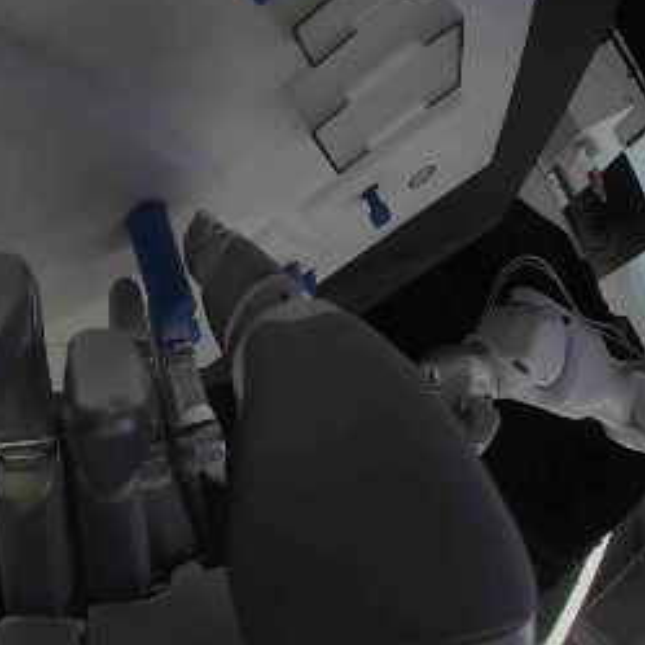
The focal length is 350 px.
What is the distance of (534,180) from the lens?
1437 mm

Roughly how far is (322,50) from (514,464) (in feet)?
4.591

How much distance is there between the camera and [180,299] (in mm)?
111

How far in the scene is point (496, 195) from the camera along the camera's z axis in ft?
1.522

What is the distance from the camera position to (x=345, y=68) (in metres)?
0.111

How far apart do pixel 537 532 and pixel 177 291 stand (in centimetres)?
151.9

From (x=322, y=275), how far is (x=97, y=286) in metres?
0.235

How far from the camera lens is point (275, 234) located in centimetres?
21.7

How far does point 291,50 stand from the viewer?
11.0 cm

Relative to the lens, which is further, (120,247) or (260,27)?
(120,247)

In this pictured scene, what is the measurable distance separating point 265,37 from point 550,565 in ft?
5.362

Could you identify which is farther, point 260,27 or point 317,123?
point 317,123

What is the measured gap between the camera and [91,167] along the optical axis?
0.283 feet

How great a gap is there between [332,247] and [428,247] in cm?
28.6

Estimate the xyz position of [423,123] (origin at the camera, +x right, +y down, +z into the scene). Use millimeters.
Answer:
(59, -91, 187)

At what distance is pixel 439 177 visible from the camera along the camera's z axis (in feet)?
0.917

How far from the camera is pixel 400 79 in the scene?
0.409ft

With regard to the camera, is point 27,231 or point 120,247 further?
point 120,247

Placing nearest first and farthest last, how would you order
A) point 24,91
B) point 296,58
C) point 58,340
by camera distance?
point 24,91 → point 296,58 → point 58,340

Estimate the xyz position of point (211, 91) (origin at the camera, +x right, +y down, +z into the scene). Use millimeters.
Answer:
(-36, -64, 106)

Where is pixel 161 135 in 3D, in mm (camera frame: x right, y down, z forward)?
(-52, -51, 103)

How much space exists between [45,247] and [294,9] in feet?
0.341

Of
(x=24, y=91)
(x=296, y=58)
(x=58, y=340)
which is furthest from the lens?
(x=58, y=340)
